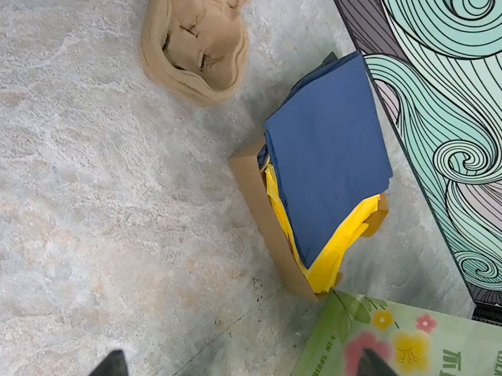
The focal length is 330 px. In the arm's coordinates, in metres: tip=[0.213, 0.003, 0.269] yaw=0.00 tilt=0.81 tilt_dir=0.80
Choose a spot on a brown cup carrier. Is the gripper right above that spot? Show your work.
Brown cup carrier: at (195, 42)
Where the gripper would land: (68, 253)
Offset right in the image ≈ 0.114 m
Offset up in the image ≈ 0.207 m
Image right, in the arm's axes = (cos(yaw), sin(yaw)) = (cos(0.00), sin(0.00)) = (1.000, 0.000)
Image up, in the arm's axes = (-sin(yaw), cos(yaw)) = (0.000, 1.000)
Move = offset right × image right + offset up × image up = 0.114 × (1.000, 0.000) + 0.207 × (0.000, 1.000) = (0.114, 0.207) m
Goal = tip + move = (0.213, 0.003) + (0.114, 0.207) = (0.327, 0.210) m
Length of the move = √(0.114² + 0.207²) = 0.236 m
Lined up (within 0.02 m)? 0.236 ≥ 0.02, so no
